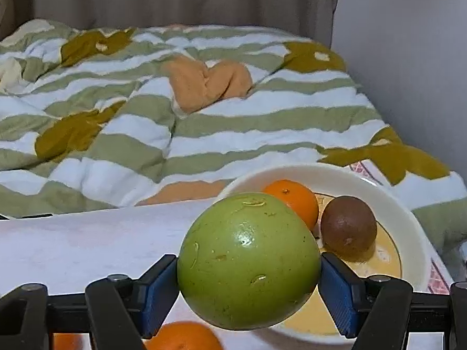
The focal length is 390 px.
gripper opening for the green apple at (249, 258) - 5.0 centimeters.
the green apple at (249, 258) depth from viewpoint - 12.5 centimeters.
